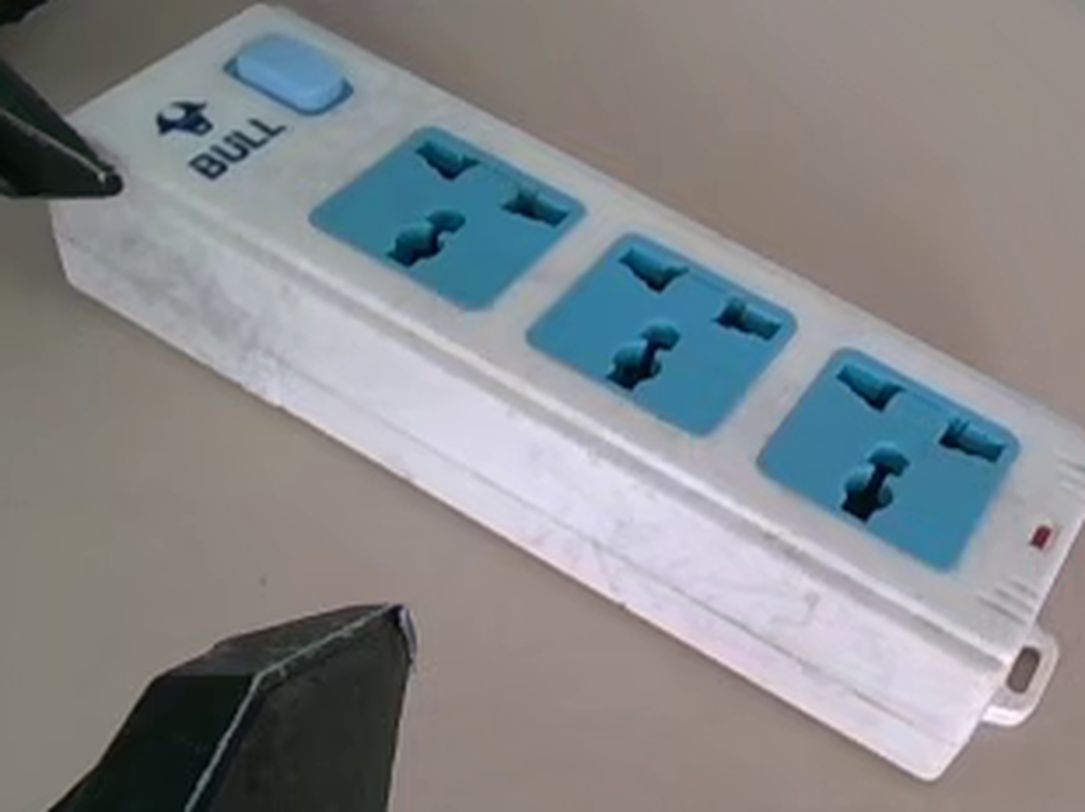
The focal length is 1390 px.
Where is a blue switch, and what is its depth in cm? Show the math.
Position in the image: (292, 71)
Endpoints: (247, 50), (344, 98)
Apparent size = √((344 − 247)² + (98 − 50)²) = 108 px
Actual size ≈ 2.0 cm
Depth = focal length × actual size ÷ apparent size = 1390 × 2.0 ÷ 108 = 25.7 cm
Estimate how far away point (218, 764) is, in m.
0.070
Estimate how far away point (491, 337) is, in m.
0.217
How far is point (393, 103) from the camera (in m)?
0.249
